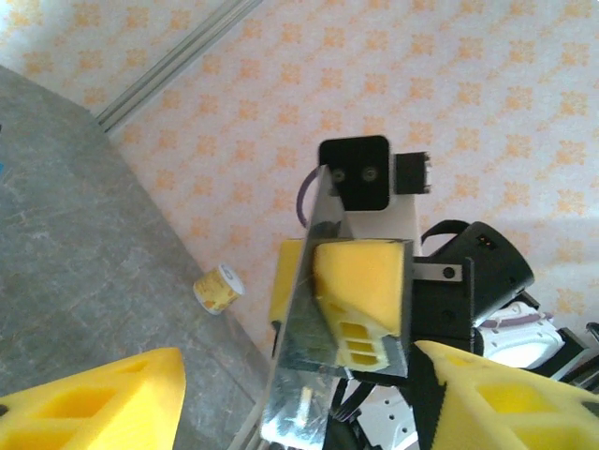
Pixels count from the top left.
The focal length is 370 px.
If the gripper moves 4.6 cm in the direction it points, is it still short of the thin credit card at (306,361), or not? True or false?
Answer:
false
